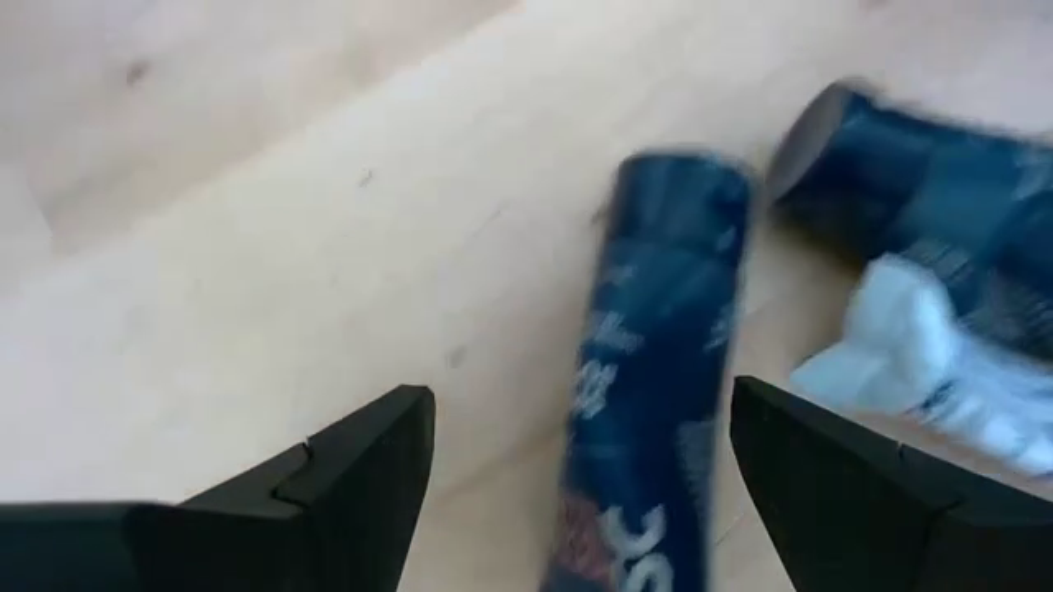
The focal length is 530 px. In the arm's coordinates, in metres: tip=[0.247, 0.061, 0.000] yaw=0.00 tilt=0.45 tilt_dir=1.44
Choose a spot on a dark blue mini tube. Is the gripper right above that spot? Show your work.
Dark blue mini tube: pixel (649, 362)
Spot straight below the gripper: (579, 394)
Offset right in the image ≈ 0.014 m
Offset up in the image ≈ 0.006 m
Image right, in the arm's axes = (cos(yaw), sin(yaw)) = (cos(0.00), sin(0.00)) = (1.000, 0.000)
Image up, in the arm's axes = (-sin(yaw), cos(yaw)) = (0.000, 1.000)
Move = offset right × image right + offset up × image up = 0.014 × (1.000, 0.000) + 0.006 × (0.000, 1.000) = (0.014, 0.006) m
Target = tip + move = (0.247, 0.061) + (0.014, 0.006) = (0.261, 0.067) m
Length of the move = √(0.014² + 0.006²) = 0.015 m
Lined up (within 0.02 m)? 0.015 < 0.02, so yes
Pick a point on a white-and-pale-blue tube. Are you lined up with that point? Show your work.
White-and-pale-blue tube: pixel (922, 356)
Spot straight below the gripper: (579, 394)
Offset right in the image ≈ 0.077 m
Offset up in the image ≈ 0.008 m
Image right, in the arm's axes = (cos(yaw), sin(yaw)) = (cos(0.00), sin(0.00)) = (1.000, 0.000)
Image up, in the arm's axes = (-sin(yaw), cos(yaw)) = (0.000, 1.000)
Move = offset right × image right + offset up × image up = 0.077 × (1.000, 0.000) + 0.008 × (0.000, 1.000) = (0.077, 0.008) m
Target = tip + move = (0.247, 0.061) + (0.077, 0.008) = (0.324, 0.069) m
Length of the move = √(0.077² + 0.008²) = 0.077 m
Lined up (within 0.02 m)? 0.077 ≥ 0.02, so no
